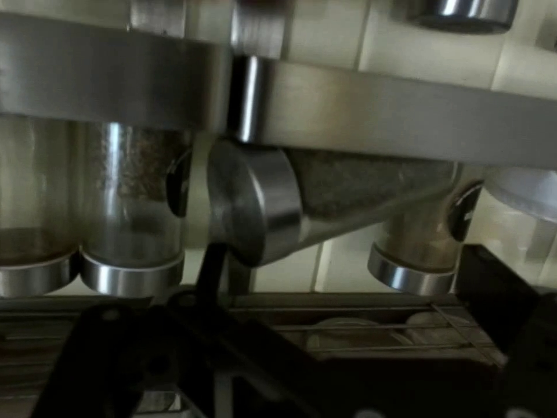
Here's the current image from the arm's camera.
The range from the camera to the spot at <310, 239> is 15.1 cm.
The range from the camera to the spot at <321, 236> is 15.5 cm.
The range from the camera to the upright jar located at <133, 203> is 16.4 cm.
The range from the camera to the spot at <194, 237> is 22.0 cm.
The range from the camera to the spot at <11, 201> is 15.4 cm.
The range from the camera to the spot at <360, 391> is 7.5 cm.
